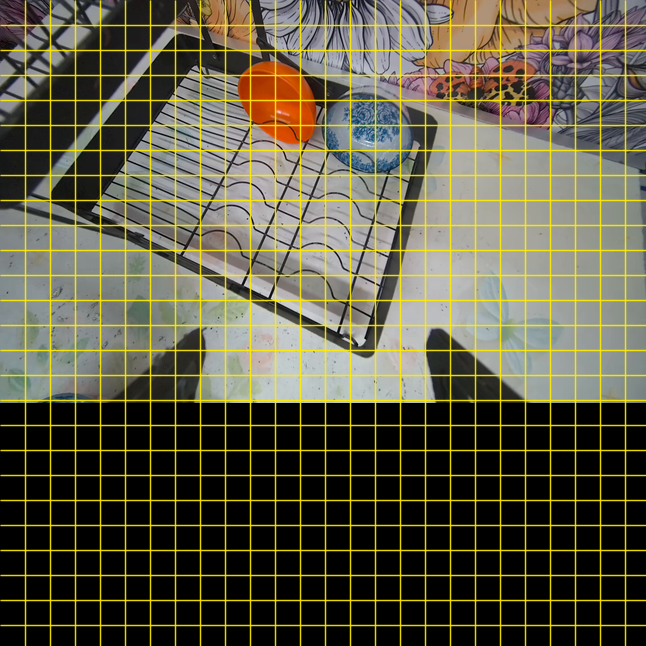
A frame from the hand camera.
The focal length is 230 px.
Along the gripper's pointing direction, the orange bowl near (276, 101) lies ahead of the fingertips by 297mm.
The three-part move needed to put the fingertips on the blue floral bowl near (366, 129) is 78mm to the right, 41mm up and 285mm forward.
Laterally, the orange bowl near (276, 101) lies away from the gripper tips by 54mm to the left.
